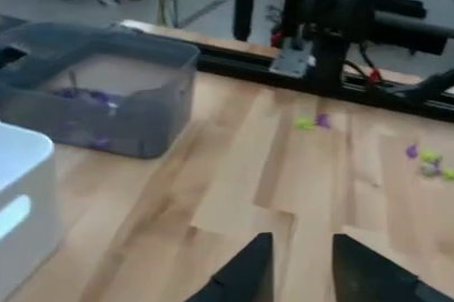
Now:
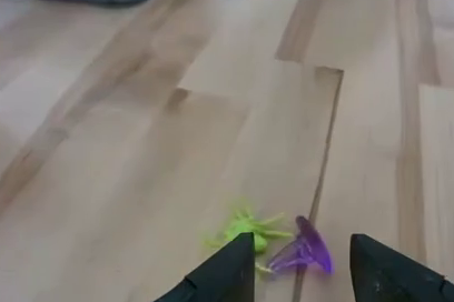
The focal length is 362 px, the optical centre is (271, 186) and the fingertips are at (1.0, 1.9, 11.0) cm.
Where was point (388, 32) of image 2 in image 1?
[326, 184]
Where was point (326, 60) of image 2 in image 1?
[284, 206]
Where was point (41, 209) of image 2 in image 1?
out of view
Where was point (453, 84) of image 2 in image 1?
[364, 225]
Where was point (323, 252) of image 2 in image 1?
out of view
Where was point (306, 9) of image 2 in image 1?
[272, 164]
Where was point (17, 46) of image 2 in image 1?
[82, 188]
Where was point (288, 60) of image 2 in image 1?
[261, 206]
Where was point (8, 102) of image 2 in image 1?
[82, 233]
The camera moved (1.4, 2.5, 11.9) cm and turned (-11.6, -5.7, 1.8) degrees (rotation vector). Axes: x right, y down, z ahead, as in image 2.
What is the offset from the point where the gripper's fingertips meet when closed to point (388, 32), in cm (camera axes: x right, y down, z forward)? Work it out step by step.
Same point in image 1: (326, 184)
Lens distortion: small
Without the rotation = (326, 184) rotated by (11.6, 5.7, -1.8) degrees = (364, 106)
Disparity in y = 106 − 32 = 74 px
Pixels from centre = 106 − 186 = -80 px
Depth = (focal length × move down − pixels from centre × move ahead) / disparity = (362 × 2.5 − (-80) × 11.9) / 74 = (905 − (-952)) / 74 = 1857 / 74 = 25.1 cm
Right of the camera ≈ 8.2 cm
Down from the camera ≈ -10.8 cm
From the fingertips = (right, down, depth) − fingertips = (8.2, -10.8, 25.1) − (1.0, 1.9, 11.0) = (7.2, -12.7, 14.1) cm
Between the fingers? no
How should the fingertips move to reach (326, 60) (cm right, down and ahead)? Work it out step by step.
Same point in image 1: (284, 206)
Lens distortion: small
Without the rotation = (284, 206) rotated by (11.6, 5.7, -1.8) degrees = (320, 131)
Disparity in y = 131 − 60 = 71 px
Pixels from centre = 131 − 186 = -55 px
Depth = (focal length × move down − pixels from centre × move ahead) / disparity = (362 × 2.5 − (-55) × 11.9) / 71 = (905 − (-654.5)) / 71 = 1559.5 / 71 = 22.0 cm
Right of the camera = (x − centre x) × depth / focal length = (326 − 271) × 22.0 / 362 = 3.3 cm
Down from the camera = (y − centre y) × depth / focal length = (60 − 186) × 22.0 / 362 = -7.7 cm
From the fingertips = (right, down, depth) − fingertips = (3.3, -7.7, 22.0) − (1.0, 1.9, 11.0) = (2.3, -9.6, 11.0) cm
Between the fingers? no
